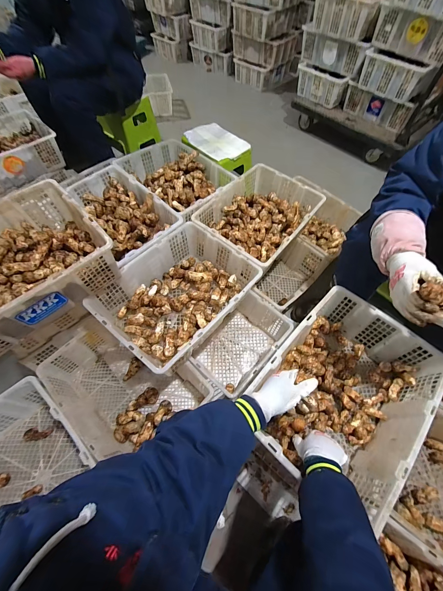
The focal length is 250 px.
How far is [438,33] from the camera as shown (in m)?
1.25

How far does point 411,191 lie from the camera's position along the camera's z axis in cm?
60.5

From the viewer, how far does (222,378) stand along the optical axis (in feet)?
3.21

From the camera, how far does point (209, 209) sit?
1.00 meters

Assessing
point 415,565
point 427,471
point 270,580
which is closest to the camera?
point 270,580

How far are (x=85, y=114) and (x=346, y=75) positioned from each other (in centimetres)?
166.5

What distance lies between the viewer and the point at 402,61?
140.9cm

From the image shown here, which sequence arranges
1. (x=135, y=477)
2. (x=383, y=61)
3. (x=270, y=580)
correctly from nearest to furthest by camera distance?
1. (x=135, y=477)
2. (x=270, y=580)
3. (x=383, y=61)

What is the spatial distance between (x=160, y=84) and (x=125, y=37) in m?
1.06

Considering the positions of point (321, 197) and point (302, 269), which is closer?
point (321, 197)

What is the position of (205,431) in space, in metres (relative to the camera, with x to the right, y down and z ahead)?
(-0.024, 0.218, 0.399)

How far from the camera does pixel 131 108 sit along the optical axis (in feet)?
5.02

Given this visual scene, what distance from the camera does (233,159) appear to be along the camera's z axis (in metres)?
1.23

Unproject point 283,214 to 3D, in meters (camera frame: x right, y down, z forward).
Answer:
(0.272, -0.351, 1.068)

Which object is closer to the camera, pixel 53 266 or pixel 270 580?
pixel 270 580

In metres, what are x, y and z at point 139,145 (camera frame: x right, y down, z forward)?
(-0.568, -1.047, 1.760)

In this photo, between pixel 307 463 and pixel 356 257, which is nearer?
pixel 307 463

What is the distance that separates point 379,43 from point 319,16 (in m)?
0.42

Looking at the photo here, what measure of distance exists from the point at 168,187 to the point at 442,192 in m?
0.98

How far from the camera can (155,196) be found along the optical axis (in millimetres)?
994

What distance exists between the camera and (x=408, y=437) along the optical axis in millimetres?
563

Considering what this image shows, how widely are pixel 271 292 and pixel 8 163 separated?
1423mm

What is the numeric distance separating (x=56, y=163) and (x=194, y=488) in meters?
1.66
